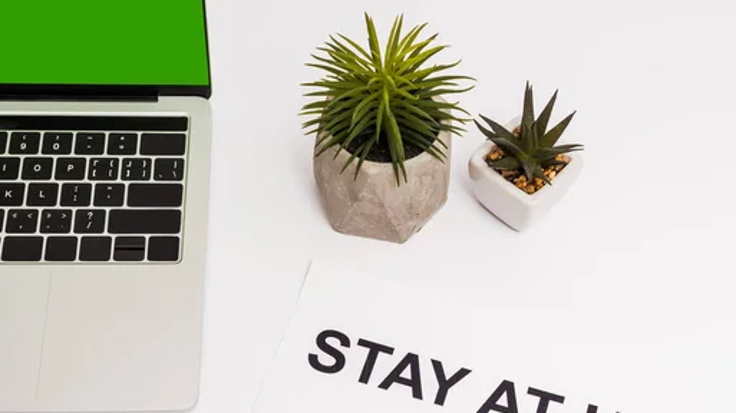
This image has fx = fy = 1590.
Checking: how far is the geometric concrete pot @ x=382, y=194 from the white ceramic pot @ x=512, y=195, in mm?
80 millimeters
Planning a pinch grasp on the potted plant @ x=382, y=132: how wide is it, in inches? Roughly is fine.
3 inches
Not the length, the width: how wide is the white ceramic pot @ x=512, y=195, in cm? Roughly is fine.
7 centimeters
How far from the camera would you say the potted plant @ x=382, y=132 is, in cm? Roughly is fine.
90 centimeters
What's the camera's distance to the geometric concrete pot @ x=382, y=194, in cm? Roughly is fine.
90 centimeters
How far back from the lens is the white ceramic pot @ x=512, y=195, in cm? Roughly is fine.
93 centimeters
